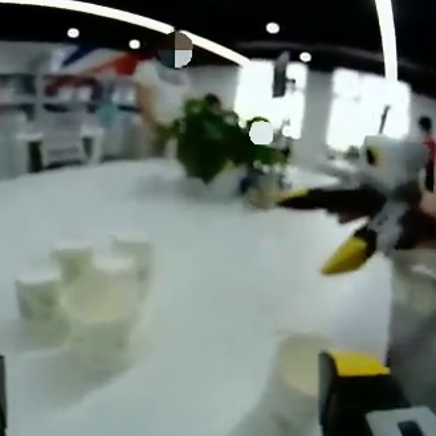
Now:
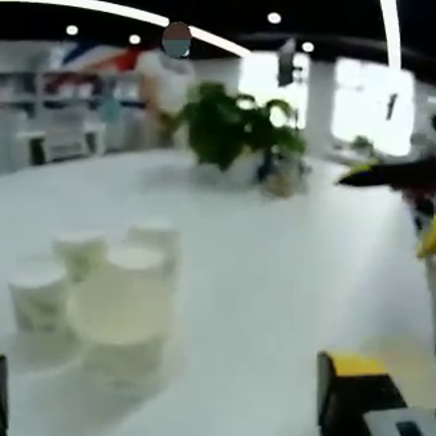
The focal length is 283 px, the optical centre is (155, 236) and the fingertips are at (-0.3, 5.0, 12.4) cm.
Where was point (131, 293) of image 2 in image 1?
[110, 292]
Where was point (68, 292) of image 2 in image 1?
[61, 290]
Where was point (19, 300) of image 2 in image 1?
[22, 293]
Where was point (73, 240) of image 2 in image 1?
[67, 249]
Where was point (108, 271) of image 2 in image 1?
[95, 274]
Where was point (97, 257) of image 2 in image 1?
[86, 263]
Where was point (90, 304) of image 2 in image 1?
[80, 300]
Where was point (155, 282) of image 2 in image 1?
[132, 286]
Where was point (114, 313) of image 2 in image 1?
[96, 306]
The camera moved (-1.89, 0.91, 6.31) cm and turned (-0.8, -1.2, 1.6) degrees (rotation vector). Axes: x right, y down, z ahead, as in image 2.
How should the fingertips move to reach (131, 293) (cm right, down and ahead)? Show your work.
Same point in image 1: (110, 292)
Lens distortion: too large to triangulate
Depth by eye ≈ 20.3 cm
Right of the camera = (x - centre x) · depth / focal length = (131 - 155) · 20.3 / 283 = -1.7 cm
Down from the camera = (y - centre y) · depth / focal length = (293 - 236) · 20.3 / 283 = 4.1 cm
From the fingertips = (right, down, depth) - fingertips = (-1.7, 4.1, 20.3) - (-0.3, 5.0, 12.4) = (-1.4, -0.9, 7.9) cm
Between the fingers? no
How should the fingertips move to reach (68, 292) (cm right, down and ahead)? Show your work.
Same point in image 1: (61, 290)
Lens distortion: small
Corrected for the turn = (61, 290) rotated by (0.8, 1.2, -1.6) degrees = (69, 288)
Shift in y = 288 - 292 = -4 px, too small to triangulate
Depth by eye ≈ 21.5 cm
Right of the camera ≈ -6.9 cm
Down from the camera ≈ 4.4 cm
From the fingertips = (right, down, depth) - fingertips = (-6.9, 4.4, 21.5) - (-0.3, 5.0, 12.4) = (-6.6, -0.6, 9.1) cm
Between the fingers? no
